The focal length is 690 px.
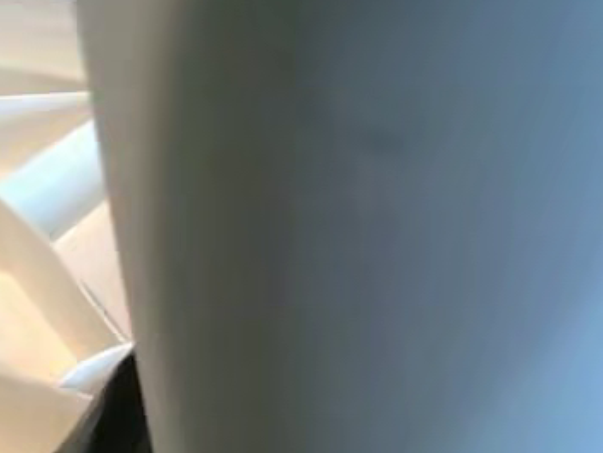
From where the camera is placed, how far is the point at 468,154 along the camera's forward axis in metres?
0.049

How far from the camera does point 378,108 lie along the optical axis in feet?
0.157

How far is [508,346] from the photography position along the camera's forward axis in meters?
0.055

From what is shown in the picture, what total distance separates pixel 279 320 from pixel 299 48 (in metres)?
0.021

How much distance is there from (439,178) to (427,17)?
1.1cm

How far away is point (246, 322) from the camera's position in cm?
5.6

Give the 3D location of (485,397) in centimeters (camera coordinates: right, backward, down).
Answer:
(1.5, -5.6, 1.4)

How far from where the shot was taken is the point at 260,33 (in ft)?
0.158

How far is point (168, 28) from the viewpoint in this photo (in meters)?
0.050

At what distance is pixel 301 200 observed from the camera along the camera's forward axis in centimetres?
5.1

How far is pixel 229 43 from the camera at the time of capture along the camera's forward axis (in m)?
0.049

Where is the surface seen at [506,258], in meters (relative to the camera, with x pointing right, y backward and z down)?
(0.016, -0.052, 0.003)

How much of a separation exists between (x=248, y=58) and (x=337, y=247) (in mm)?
15

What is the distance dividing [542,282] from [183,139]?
0.098ft

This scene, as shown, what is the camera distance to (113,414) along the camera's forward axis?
65 millimetres

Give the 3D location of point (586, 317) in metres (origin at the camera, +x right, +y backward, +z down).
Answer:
(0.023, -0.055, 0.007)
